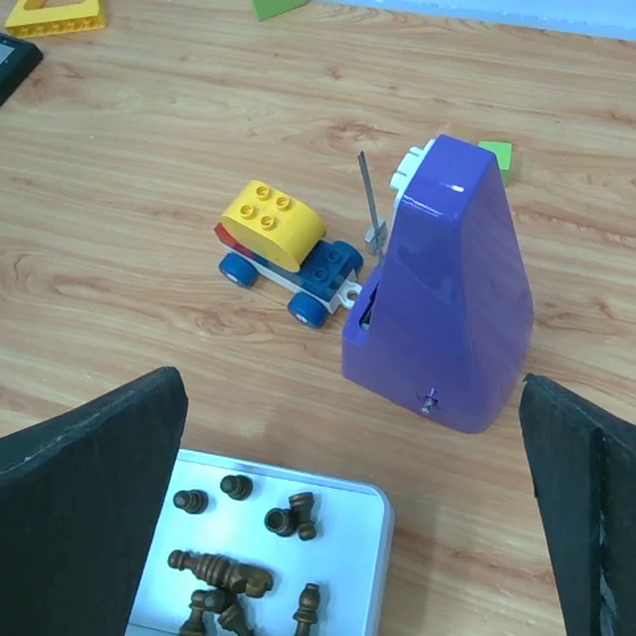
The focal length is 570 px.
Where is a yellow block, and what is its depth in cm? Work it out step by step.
Pixel: (268, 219)
Opposite edges: (236, 199), (311, 249)
Size in pixels = √((311 - 236)² + (249 - 199)²) = 90 px
Actual size ≈ 5.8 cm
Depth = focal length × actual size / size in pixels = 570 × 5.8 / 90 = 36.7 cm
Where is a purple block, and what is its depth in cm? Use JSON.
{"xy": [443, 312], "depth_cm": 25.9}
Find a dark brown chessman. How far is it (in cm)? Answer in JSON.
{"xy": [310, 595], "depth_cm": 32.6}
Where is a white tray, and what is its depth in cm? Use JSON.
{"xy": [338, 562], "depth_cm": 34.3}
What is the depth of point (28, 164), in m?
0.499
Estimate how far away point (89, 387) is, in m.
0.408
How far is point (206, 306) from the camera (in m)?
0.425
